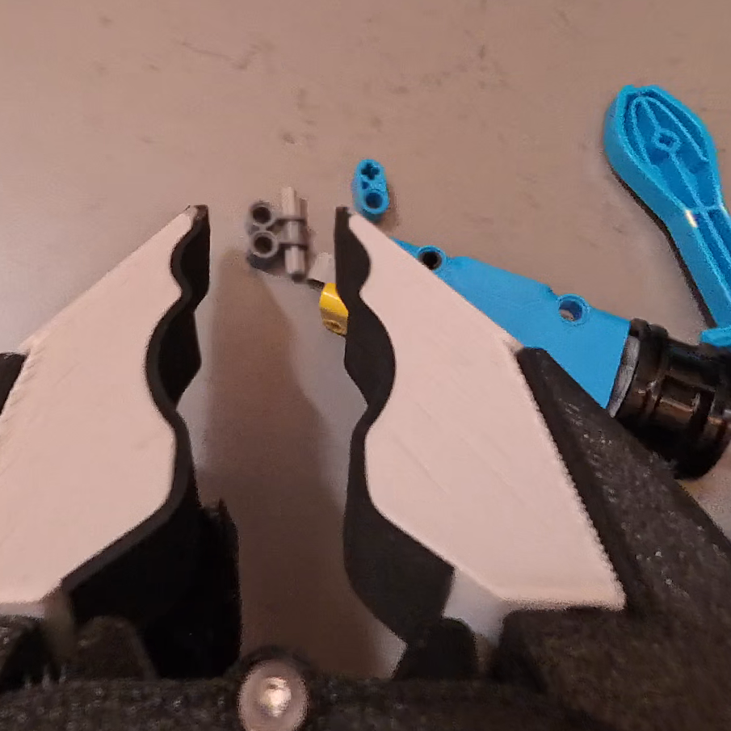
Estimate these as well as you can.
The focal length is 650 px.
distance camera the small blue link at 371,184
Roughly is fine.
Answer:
0.16m
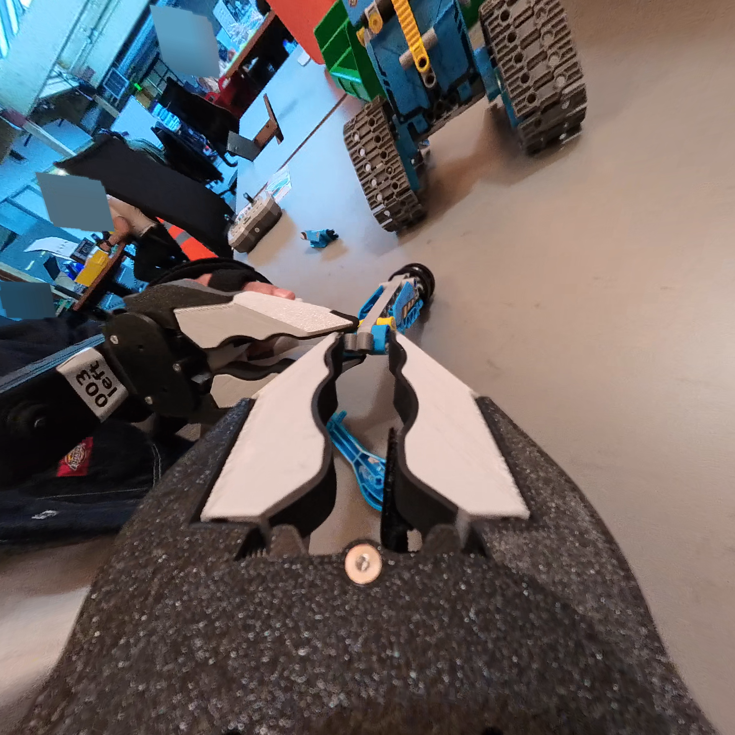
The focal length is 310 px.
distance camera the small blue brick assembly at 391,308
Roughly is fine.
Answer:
0.17m
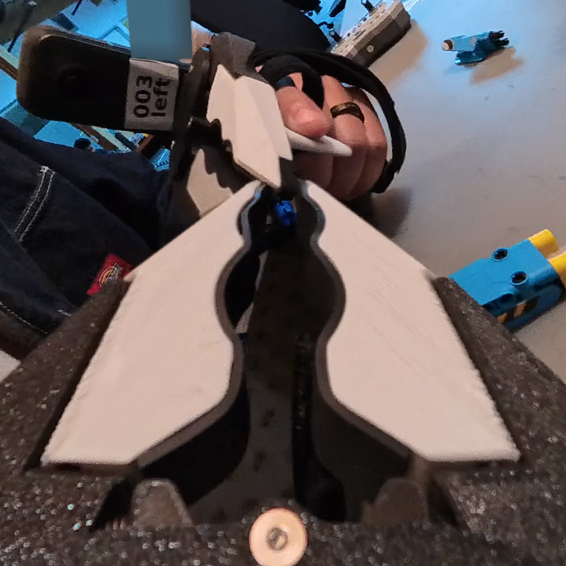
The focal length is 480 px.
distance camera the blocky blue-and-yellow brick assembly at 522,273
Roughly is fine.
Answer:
0.18m
